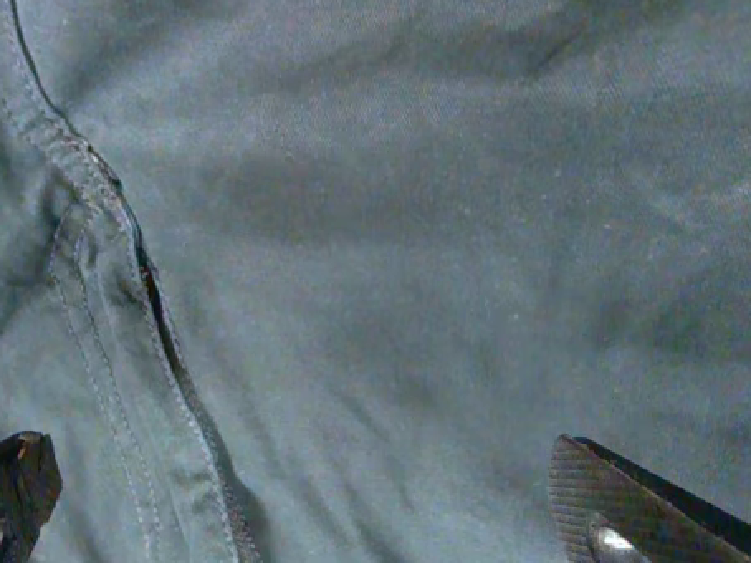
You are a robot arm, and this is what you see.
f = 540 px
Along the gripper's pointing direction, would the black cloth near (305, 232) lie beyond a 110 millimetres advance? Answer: No.
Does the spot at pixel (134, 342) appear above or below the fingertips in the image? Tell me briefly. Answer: In the image, the spot at pixel (134, 342) is above the fingertips.
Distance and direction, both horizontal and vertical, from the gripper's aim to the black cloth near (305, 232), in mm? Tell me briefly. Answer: Just 0 millimetres to the right and 14 millimetres up.
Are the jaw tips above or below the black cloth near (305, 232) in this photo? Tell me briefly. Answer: The jaw tips appear below the black cloth near (305, 232) in the photo.
